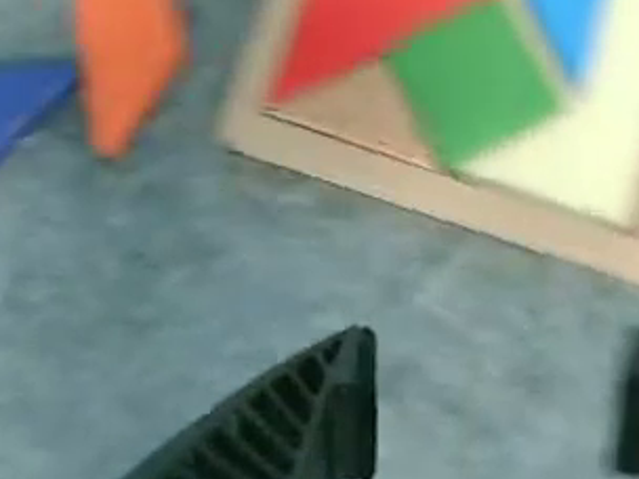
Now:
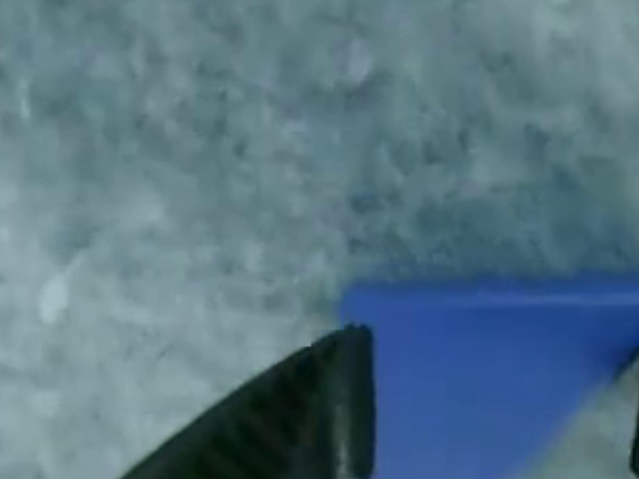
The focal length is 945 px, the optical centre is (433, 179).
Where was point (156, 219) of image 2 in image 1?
out of view
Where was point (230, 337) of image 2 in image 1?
out of view
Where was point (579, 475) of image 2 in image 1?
out of view
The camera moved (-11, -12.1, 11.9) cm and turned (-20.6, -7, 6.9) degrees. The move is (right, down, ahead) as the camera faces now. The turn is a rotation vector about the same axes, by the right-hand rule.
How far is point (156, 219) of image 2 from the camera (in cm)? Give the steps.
Match in image 1: out of view, so can't triangulate
Depth ≈ 14.1 cm
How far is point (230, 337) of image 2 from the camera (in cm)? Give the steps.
Match in image 1: out of view, so can't triangulate
Depth ≈ 14.2 cm
